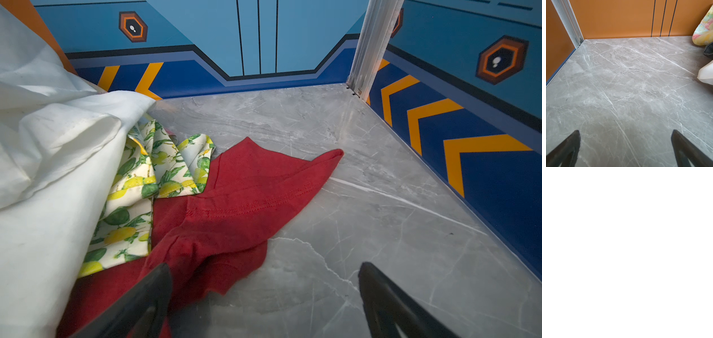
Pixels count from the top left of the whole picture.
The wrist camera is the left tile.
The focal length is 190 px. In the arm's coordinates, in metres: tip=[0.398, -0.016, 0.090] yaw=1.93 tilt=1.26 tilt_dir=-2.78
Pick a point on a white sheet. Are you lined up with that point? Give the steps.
White sheet: at (44, 147)
Going straight down, the gripper lands at: (265, 308)
Offset right in the image ≈ -0.156 m
Offset up in the image ≈ 0.074 m
Image right, in the arm's axes = (cos(yaw), sin(yaw)) = (cos(1.93), sin(1.93)) = (-0.352, 0.936)
Image up, in the arm's axes = (-sin(yaw), cos(yaw)) = (-0.936, -0.352)
Move = offset right × image right + offset up × image up = -0.156 × (-0.352, 0.936) + 0.074 × (-0.936, -0.352) = (-0.014, -0.172) m
Target = tip + move = (0.398, -0.016) + (-0.014, -0.172) = (0.384, -0.188) m
Distance to move = √((-0.014)² + (-0.172)²) = 0.173 m
Lined up (within 0.02 m)? 0.173 ≥ 0.02, so no
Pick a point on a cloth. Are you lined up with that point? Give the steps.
Cloth: at (249, 187)
Going straight down, the gripper lands at: (265, 308)
Offset right in the image ≈ -0.018 m
Offset up in the image ≈ 0.106 m
Image right, in the arm's axes = (cos(yaw), sin(yaw)) = (cos(1.93), sin(1.93)) = (-0.352, 0.936)
Image up, in the arm's axes = (-sin(yaw), cos(yaw)) = (-0.936, -0.352)
Move = offset right × image right + offset up × image up = -0.018 × (-0.352, 0.936) + 0.106 × (-0.936, -0.352) = (-0.093, -0.054) m
Target = tip + move = (0.398, -0.016) + (-0.093, -0.054) = (0.305, -0.070) m
Distance to move = √((-0.093)² + (-0.054)²) = 0.108 m
Lined up (within 0.02 m)? 0.108 ≥ 0.02, so no
